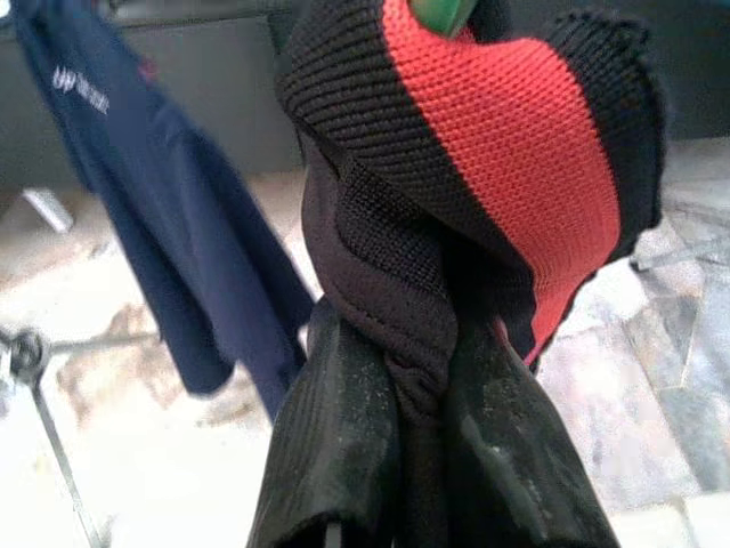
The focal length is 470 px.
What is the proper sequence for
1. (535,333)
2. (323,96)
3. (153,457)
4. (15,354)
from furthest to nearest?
(153,457) → (15,354) → (535,333) → (323,96)

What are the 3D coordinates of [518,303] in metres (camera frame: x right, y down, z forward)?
(0.025, 0.005, 0.078)

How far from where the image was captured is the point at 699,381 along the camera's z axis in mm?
812

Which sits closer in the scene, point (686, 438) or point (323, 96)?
point (323, 96)

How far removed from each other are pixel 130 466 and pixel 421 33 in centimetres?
97.8

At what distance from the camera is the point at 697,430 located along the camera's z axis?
762 mm

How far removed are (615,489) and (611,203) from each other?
82.5 centimetres

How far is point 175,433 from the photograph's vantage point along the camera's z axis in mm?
868

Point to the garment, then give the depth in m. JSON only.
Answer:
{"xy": [479, 194], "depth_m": 0.059}

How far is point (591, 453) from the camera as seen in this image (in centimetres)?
75.9

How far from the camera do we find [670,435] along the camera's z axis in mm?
763

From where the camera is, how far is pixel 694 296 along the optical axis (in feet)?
3.012

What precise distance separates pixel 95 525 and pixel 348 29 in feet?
3.167

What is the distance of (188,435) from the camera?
86.1cm

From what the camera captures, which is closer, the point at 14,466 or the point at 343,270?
the point at 343,270

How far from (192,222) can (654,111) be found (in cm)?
27.4

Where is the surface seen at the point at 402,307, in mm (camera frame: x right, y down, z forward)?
(5, 5, 65)

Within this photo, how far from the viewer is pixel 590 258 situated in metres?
0.073
